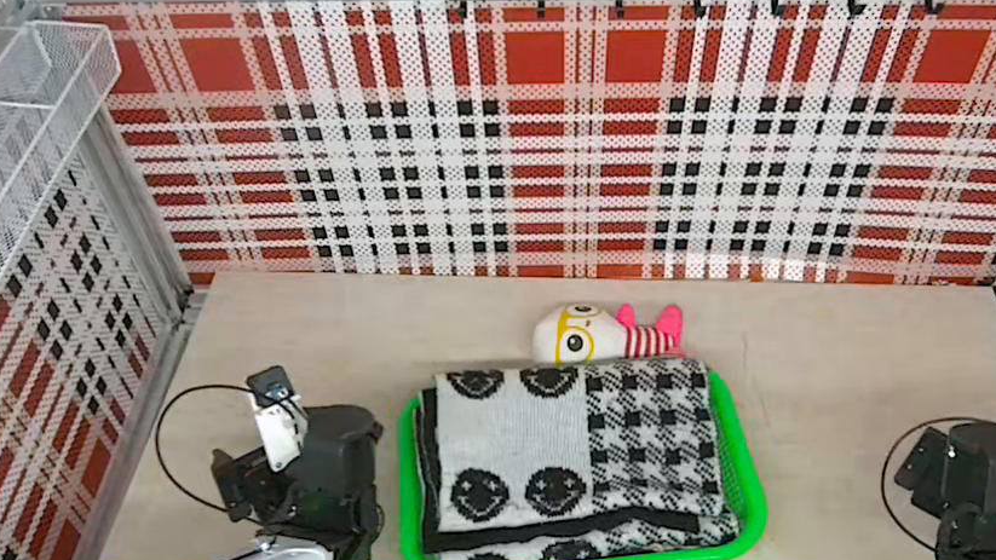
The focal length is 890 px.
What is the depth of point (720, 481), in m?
0.918
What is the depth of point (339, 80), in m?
1.029
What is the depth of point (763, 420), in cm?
110.9
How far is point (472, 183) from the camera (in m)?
1.163
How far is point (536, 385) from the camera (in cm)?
97.0
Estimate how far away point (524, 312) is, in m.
1.235
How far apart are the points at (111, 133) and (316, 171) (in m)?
0.240
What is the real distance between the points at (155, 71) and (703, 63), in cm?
62.7
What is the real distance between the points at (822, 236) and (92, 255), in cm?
95.3
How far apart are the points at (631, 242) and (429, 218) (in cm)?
28.6
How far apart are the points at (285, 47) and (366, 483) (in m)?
0.530
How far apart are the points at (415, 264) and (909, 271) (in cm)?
70.5
